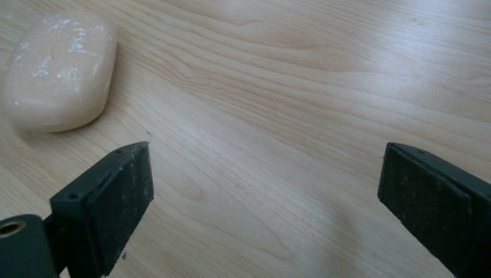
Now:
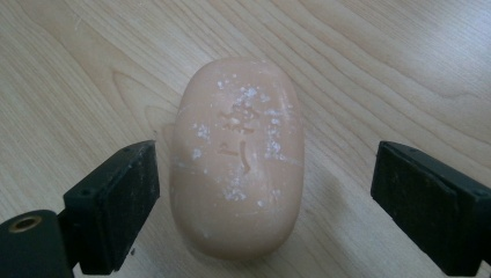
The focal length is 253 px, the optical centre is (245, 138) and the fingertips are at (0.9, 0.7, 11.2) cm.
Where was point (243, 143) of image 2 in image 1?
[54, 47]
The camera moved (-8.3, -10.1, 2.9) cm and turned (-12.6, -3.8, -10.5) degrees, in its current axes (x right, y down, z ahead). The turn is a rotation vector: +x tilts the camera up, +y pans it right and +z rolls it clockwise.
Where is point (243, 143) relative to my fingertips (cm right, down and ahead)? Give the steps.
Match in image 1: (54, 47)
Lens distortion: small
Corrected for the turn = (54, 47) rotated by (12.6, 3.8, 10.5) degrees = (83, -52)
Parallax in y = -52 - 143 = -195 px
Pixels from centre = -52 - 138 = -190 px
Depth = (focal length * move down - pixels from centre * move ahead) / parallax = (253 * (-10.1) - (-190) * 2.9) / (-195) = (-2555.3 - (-551)) / (-195) = -2004.3 / (-195) = 10.3 cm
Right of the camera = (x - centre x) * depth / focal length = (243 - 245) * 10.3 / 253 = -0.1 cm
Down from the camera = (y - centre y) * depth / focal length = (143 - 138) * 10.3 / 253 = 0.2 cm
Offset = (right, down, depth) - fingertips = (-0.1, 0.2, 10.3) - (0.9, 0.7, 11.2) = (-1.0, -0.5, -0.9) cm
Between the fingers? yes
